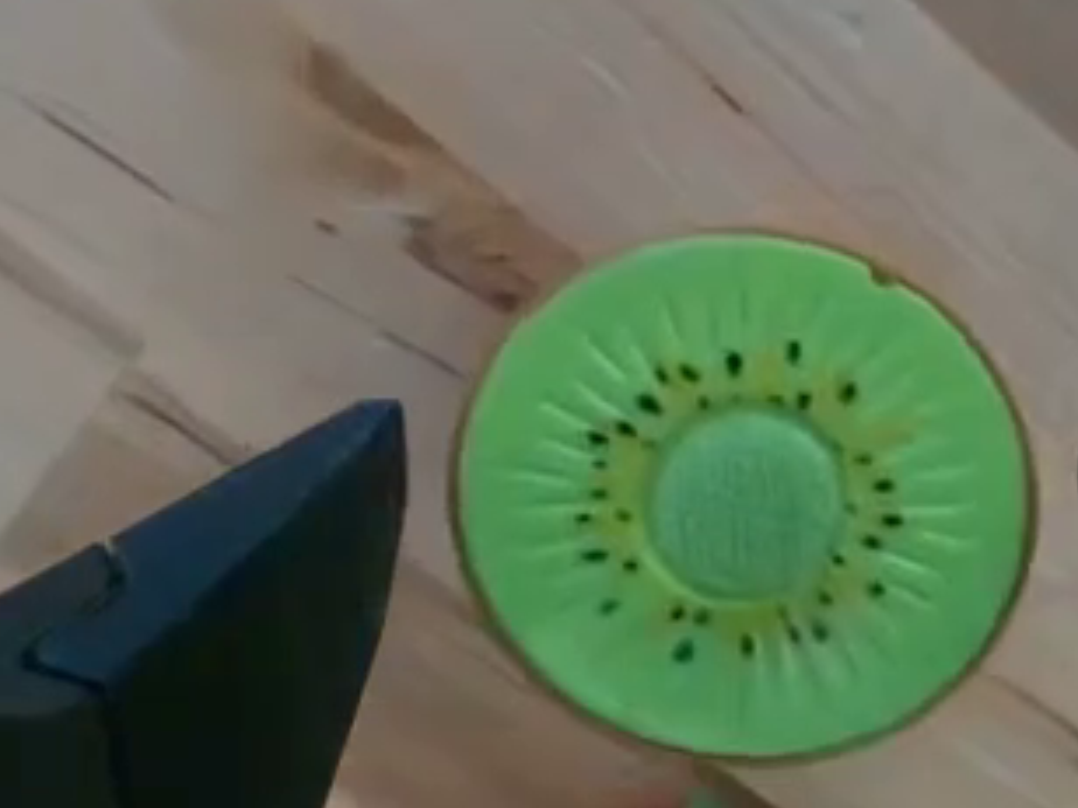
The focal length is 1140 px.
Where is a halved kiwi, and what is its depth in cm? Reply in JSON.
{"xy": [740, 498], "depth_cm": 9.8}
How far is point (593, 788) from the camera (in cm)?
15.0
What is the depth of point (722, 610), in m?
0.099
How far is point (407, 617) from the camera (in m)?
0.143
